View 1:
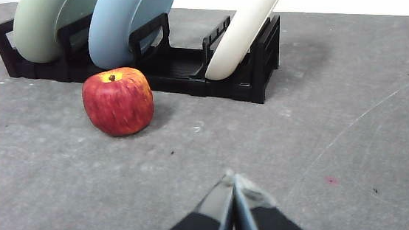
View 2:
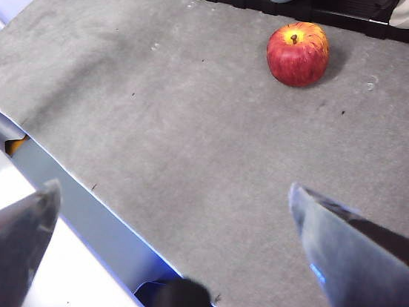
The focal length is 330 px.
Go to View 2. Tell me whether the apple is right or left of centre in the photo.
right
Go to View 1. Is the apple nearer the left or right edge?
left
